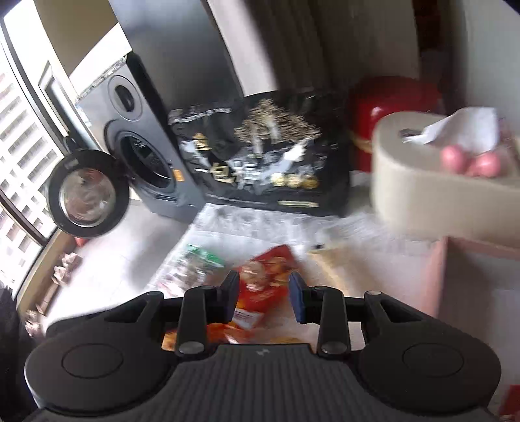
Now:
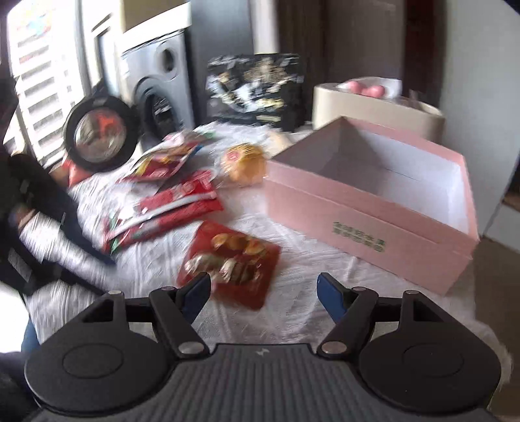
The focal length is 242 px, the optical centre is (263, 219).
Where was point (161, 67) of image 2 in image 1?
[121, 107]
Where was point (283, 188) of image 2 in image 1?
out of view
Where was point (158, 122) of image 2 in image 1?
[142, 158]
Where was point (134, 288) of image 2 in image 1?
out of view
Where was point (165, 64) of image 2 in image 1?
[124, 102]
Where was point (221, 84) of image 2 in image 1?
[203, 151]
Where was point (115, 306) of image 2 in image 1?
on the gripper
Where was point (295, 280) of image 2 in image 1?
out of view
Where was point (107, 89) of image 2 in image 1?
[78, 137]
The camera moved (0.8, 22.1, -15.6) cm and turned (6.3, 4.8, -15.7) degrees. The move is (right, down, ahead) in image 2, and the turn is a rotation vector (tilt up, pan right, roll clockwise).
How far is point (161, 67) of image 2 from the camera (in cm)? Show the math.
Same point in image 1: (121, 107)
Lens distortion: too large to triangulate
Estimated depth ≈ 83.4 cm
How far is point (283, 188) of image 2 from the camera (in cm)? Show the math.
Same point in image 1: out of view, so can't triangulate
Estimated depth ≈ 21.3 cm
